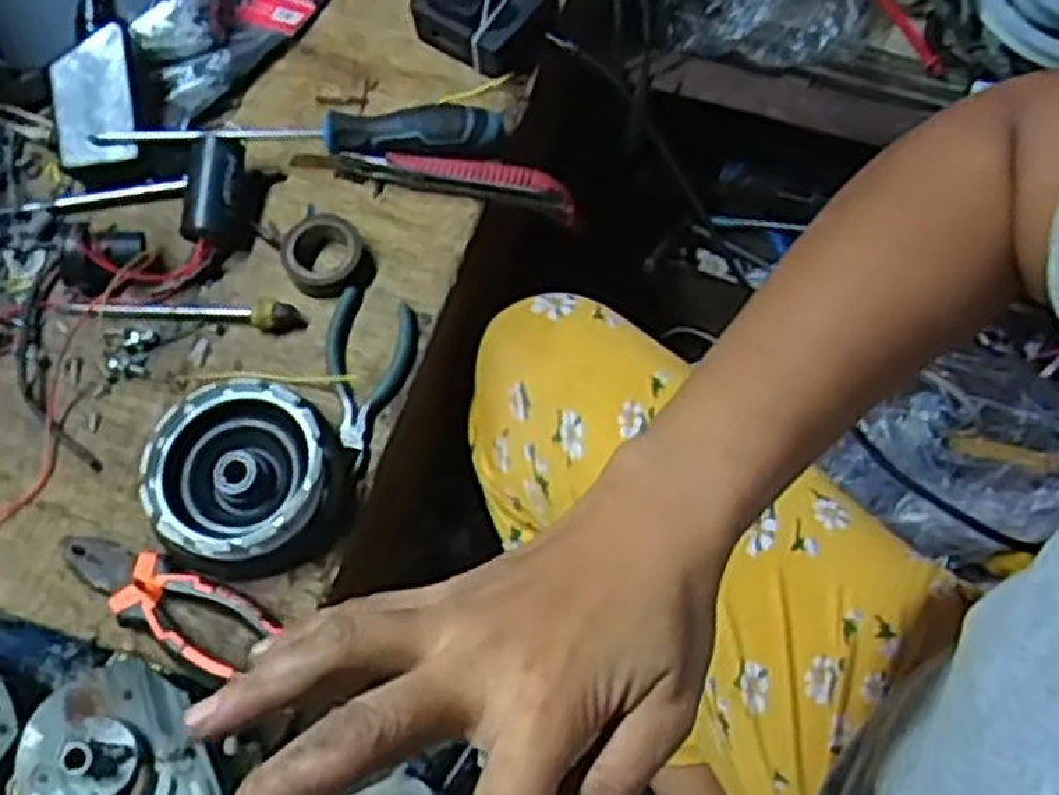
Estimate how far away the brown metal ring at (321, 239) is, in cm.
66.1
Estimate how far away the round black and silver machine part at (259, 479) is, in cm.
59.7
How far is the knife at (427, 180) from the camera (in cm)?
67.6
